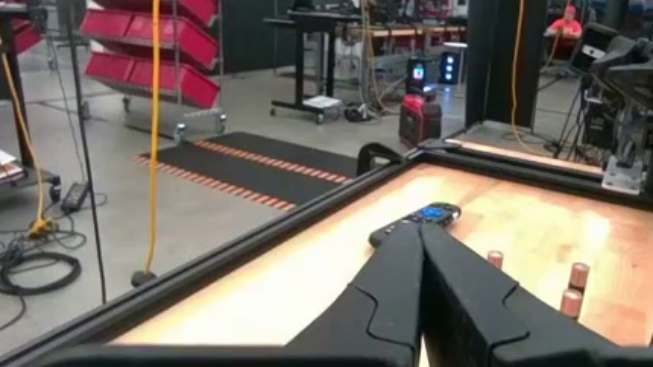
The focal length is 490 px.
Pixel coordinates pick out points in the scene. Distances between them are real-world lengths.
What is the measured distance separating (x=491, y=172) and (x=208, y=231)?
1.82m

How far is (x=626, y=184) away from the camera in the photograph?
0.66 meters

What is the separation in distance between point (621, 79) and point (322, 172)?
2.73 meters

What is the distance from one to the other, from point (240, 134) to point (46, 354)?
3.68 m

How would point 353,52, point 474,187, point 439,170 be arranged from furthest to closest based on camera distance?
point 353,52
point 439,170
point 474,187

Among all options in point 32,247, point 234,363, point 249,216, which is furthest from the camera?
point 249,216

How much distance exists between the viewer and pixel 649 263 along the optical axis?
0.50 metres

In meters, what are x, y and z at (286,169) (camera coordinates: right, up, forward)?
(-0.248, 0.095, 3.205)

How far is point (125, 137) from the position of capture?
3.79 m

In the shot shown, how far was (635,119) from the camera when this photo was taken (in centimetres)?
64.4

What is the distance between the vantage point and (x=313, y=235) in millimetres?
551

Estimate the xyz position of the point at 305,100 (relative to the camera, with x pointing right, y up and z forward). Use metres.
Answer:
(-0.176, 0.756, 4.499)

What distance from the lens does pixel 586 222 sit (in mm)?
591

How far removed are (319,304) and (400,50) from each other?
198.66 inches

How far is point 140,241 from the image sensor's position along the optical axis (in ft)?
7.47

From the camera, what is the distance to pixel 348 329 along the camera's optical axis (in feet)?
0.20

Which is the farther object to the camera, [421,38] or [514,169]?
[421,38]

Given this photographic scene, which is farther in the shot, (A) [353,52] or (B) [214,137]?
(A) [353,52]

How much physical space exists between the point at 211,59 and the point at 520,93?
8.149 feet

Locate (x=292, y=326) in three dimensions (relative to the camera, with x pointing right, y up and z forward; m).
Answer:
(-0.026, -0.113, 0.400)

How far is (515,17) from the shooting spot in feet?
12.31

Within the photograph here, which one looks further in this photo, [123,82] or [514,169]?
[123,82]

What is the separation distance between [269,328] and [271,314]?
0.02 m
